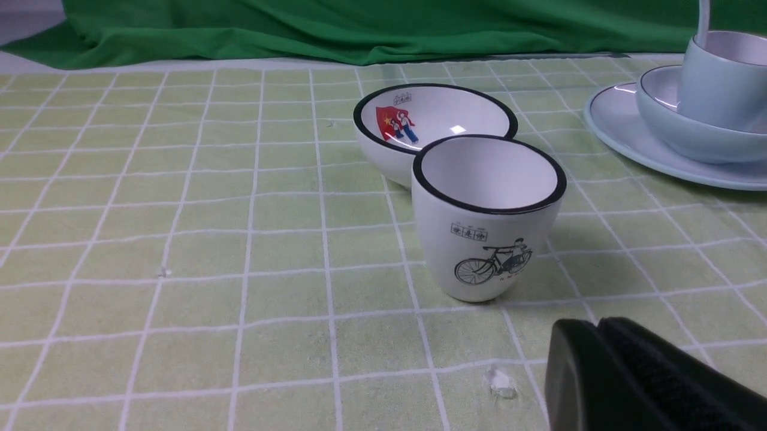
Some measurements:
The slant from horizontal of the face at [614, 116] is 17°.
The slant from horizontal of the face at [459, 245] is 83°.
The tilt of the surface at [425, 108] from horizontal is 70°.
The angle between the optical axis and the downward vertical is 53°.
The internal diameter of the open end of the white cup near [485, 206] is 6.9 centimetres.
